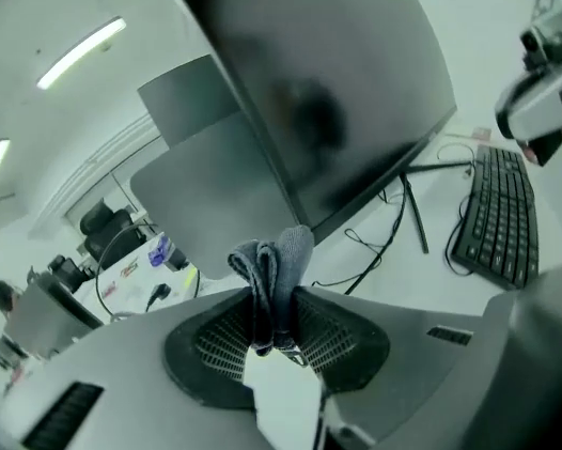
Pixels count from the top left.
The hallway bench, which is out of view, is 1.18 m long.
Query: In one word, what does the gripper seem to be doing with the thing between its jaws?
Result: Holding
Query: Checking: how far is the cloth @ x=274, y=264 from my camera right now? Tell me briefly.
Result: Maybe 109 millimeters.
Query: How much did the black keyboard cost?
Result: I can't tell the keyboard's price from this photo.
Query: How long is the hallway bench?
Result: The hallway bench is 1.18 m long.
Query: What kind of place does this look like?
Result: An office or computer lab
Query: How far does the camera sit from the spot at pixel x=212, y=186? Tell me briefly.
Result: The depth is 205 millimeters.
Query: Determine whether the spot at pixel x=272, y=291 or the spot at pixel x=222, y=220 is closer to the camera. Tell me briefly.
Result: The spot at pixel x=272, y=291 sits closer.
